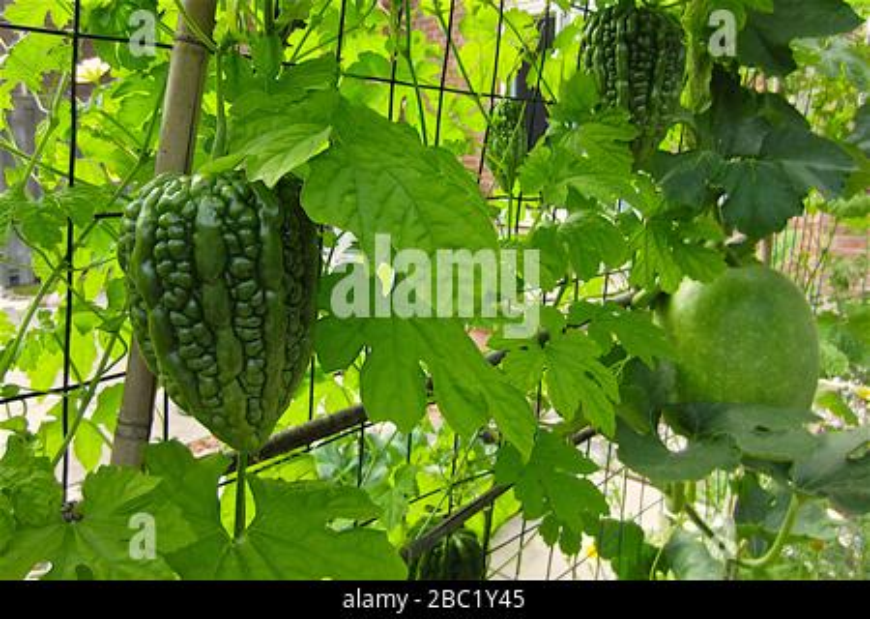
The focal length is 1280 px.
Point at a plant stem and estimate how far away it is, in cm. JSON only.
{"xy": [86, 399], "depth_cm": 74.8}
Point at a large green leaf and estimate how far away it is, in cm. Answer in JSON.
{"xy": [273, 527], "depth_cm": 68.2}
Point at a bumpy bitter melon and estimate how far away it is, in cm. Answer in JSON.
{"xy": [223, 296], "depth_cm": 60.7}
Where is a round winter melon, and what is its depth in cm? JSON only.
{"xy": [745, 341], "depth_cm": 110.6}
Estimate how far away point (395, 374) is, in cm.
67.4
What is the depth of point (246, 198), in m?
0.61
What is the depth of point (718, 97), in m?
1.16
